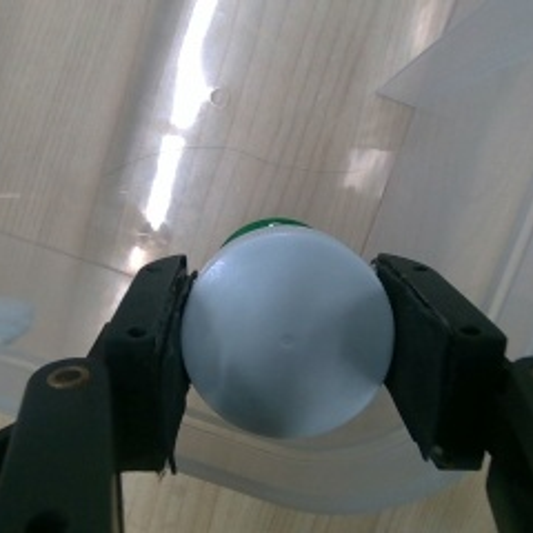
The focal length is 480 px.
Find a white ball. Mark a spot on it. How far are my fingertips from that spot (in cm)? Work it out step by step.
Where the fingertips would meet: pixel (274, 298), depth ≈ 11.4 cm
White ball: pixel (287, 327), depth ≈ 8.4 cm
Forward = object depth - fingertip depth = 8.4 - 11.4 = -3.0 cm
Right of the fingertips ≈ 0.0 cm
Down from the fingertips ≈ 0.3 cm
Straight-line distance = √(forward² + right² + down²) = √((-3.0)² + 0.0² + 0.3²) = 3.0 cm
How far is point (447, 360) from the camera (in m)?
0.073
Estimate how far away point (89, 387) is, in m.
0.068
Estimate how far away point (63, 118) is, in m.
0.173
